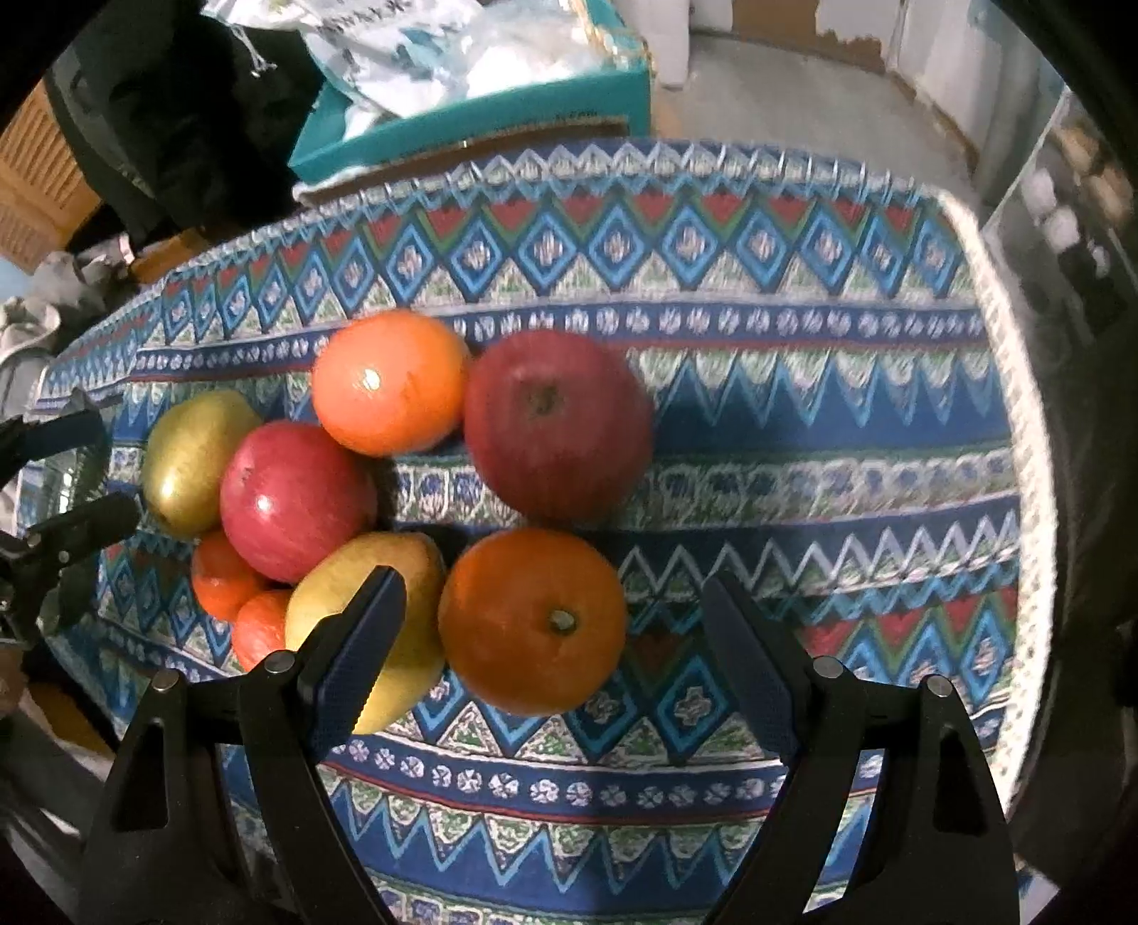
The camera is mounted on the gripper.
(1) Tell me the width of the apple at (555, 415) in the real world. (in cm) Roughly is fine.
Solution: ~6cm
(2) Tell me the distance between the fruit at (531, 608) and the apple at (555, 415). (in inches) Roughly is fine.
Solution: ~2in
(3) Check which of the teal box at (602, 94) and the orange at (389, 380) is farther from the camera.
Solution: the teal box
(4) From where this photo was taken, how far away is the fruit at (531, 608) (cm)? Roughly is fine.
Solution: ~12cm
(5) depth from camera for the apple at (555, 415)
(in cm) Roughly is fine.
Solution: ~13cm
